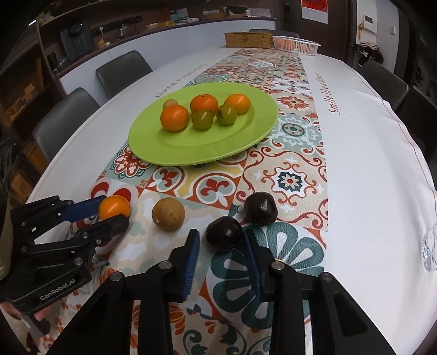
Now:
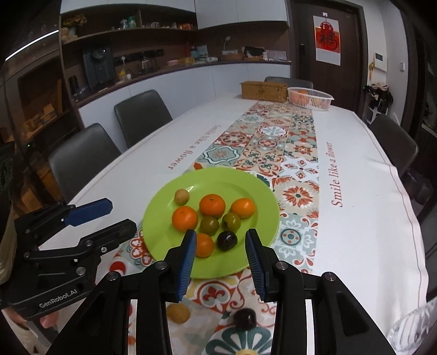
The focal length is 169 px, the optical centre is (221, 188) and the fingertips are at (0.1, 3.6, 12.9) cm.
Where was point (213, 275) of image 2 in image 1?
[211, 159]
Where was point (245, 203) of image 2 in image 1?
[239, 97]
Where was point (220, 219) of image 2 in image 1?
[214, 115]
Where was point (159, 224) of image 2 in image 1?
[146, 132]
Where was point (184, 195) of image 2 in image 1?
[173, 103]
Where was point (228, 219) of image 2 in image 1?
[222, 109]
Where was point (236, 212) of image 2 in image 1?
[230, 104]
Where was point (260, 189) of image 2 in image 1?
[253, 92]
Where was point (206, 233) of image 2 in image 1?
[199, 126]
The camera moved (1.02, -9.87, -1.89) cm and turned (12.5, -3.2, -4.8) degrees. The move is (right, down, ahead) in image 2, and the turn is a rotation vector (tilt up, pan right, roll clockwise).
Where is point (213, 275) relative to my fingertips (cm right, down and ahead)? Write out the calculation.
Same point in image 1: (211, 159)
Lens distortion: too large to triangulate
Depth ≈ 18.4 cm
Right of the camera ≈ -0.9 cm
Down from the camera ≈ 10.5 cm
Offset = (right, down, depth) - fingertips = (-0.9, 10.5, 18.4) - (0.1, 3.6, 12.9) = (-1.0, 6.9, 5.5) cm
If I closed now, would that point be between the fingertips? no
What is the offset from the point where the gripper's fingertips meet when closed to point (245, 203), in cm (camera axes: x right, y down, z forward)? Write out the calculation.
Same point in image 1: (239, 97)
Lens distortion: too large to triangulate
Depth ≈ 25.0 cm
Right of the camera = (x - centre x) * depth / focal length = (245 - 221) * 25.0 / 169 = 3.6 cm
Down from the camera = (y - centre y) * depth / focal length = (203 - 188) * 25.0 / 169 = 2.2 cm
Offset = (right, down, depth) - fingertips = (3.6, 2.2, 25.0) - (0.1, 3.6, 12.9) = (3.5, -1.4, 12.1) cm
If I closed now, would that point be between the fingertips? no
